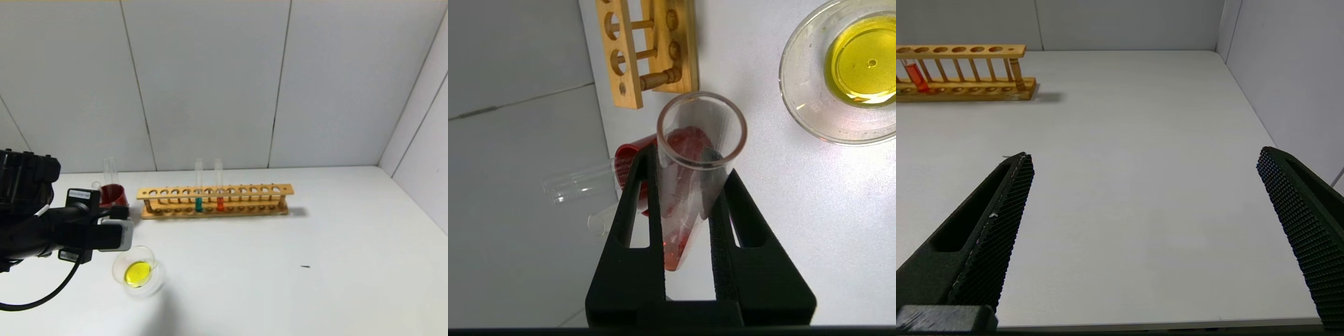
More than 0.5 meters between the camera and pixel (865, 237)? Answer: no
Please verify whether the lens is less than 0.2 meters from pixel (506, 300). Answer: no
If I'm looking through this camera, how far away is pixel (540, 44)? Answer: 0.403 meters
